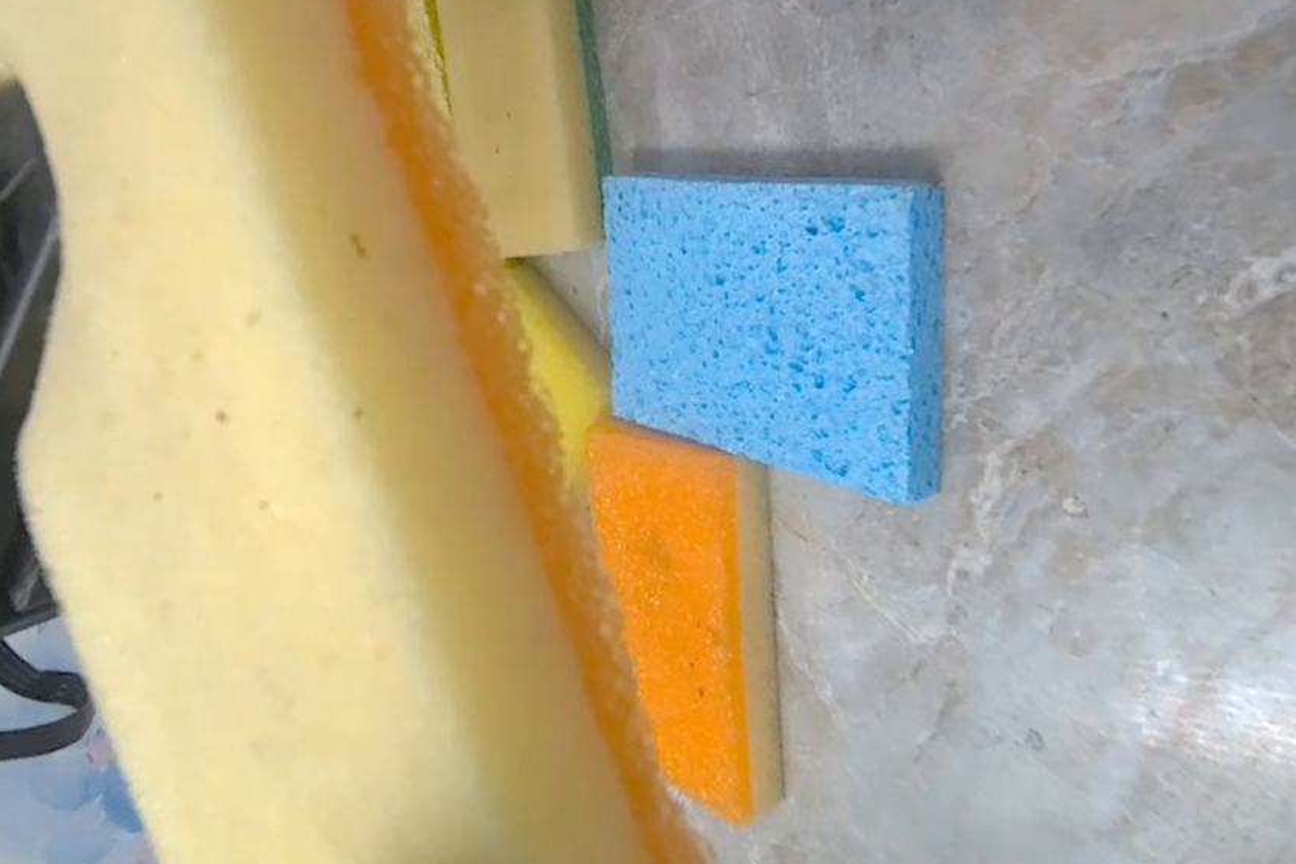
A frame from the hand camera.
The photo places the orange-backed yellow sponge at (x=680, y=497) at a depth of 32.4cm.
Along the camera's viewing axis, the blue sponge at (x=773, y=285) is 28.6cm out.
The blue sponge at (x=773, y=285) has a width of 7.4cm.
